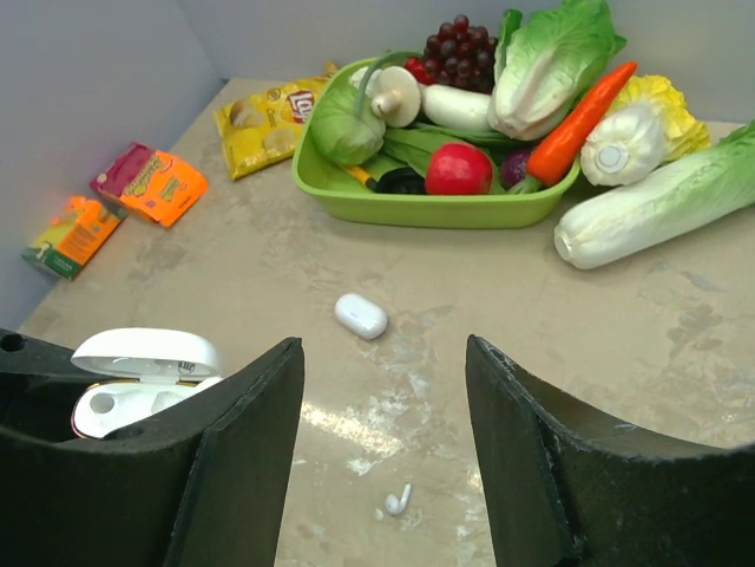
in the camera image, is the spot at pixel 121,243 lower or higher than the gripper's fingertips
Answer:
Higher
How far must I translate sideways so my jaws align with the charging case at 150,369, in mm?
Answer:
Left 87 mm
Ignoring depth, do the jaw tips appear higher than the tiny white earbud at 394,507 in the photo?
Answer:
Yes
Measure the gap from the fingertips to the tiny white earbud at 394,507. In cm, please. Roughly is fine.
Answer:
33 cm
